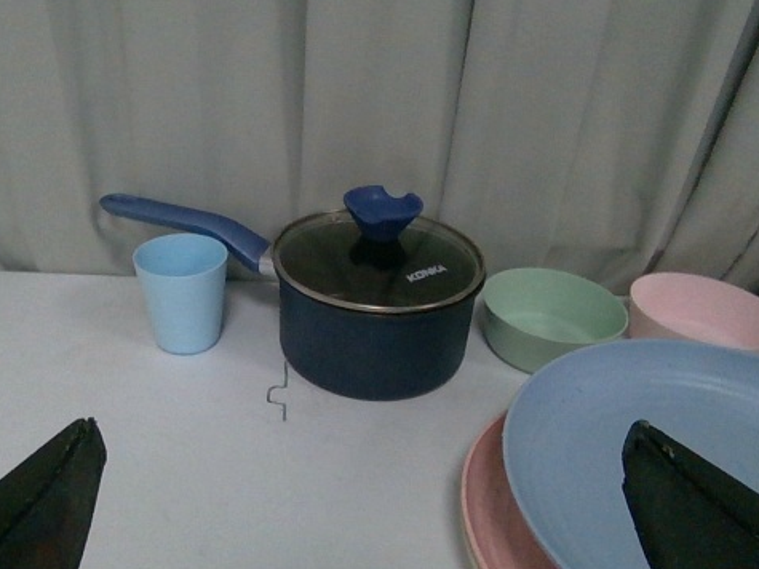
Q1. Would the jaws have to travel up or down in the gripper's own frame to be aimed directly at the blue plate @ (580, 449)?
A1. down

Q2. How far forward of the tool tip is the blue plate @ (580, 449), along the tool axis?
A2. 0.244 meters

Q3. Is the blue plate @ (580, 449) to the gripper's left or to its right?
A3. right

